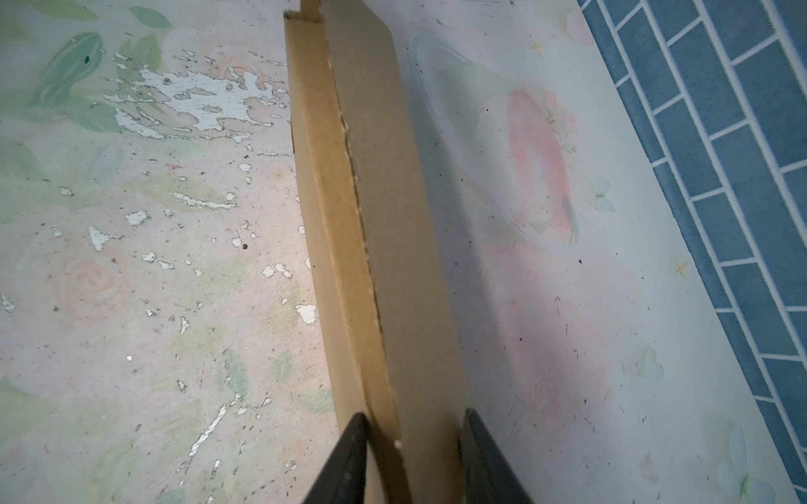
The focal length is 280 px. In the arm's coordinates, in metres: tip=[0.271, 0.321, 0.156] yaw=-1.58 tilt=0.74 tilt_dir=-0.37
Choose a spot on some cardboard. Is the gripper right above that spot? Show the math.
Cardboard: pixel (396, 371)
Where the gripper would land: (407, 426)
Error right in the picture ≈ -0.009 m
Error up in the picture ≈ 0.018 m
Picture right, in the arm's axes = (cos(yaw), sin(yaw)) = (cos(-1.58), sin(-1.58)) = (-0.009, -1.000)
Picture up, in the arm's axes = (-sin(yaw), cos(yaw)) = (1.000, -0.009)
Move = error right × picture right + error up × picture up = -0.009 × (-0.009, -1.000) + 0.018 × (1.000, -0.009) = (0.018, 0.009) m
Target = tip + move = (0.271, 0.321) + (0.018, 0.009) = (0.289, 0.330) m
Distance to move = √(0.018² + 0.009²) = 0.02012 m
Lined up (within 0.02 m)? 0.02012 ≥ 0.02, so no
